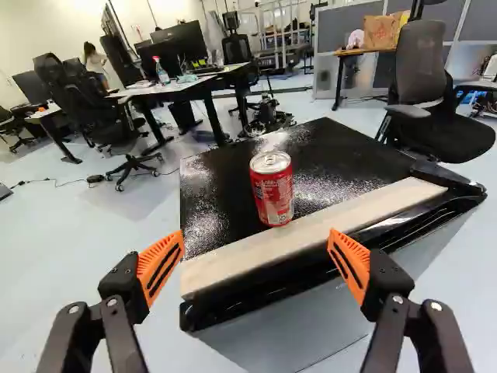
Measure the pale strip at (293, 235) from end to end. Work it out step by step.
Real size ≈ 41.3 cm
Edges: (181, 281), (427, 182)
Size in the image = √((427 - 181)² + (281 - 182)²) = 265 px
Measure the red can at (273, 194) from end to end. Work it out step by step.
Real size ≈ 10.8 cm
Edges: (268, 151), (277, 225)
Size in the image = √((277 - 268)² + (225 - 151)²) = 75 px
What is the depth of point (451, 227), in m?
0.293
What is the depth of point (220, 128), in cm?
214.6
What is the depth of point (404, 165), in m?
0.350
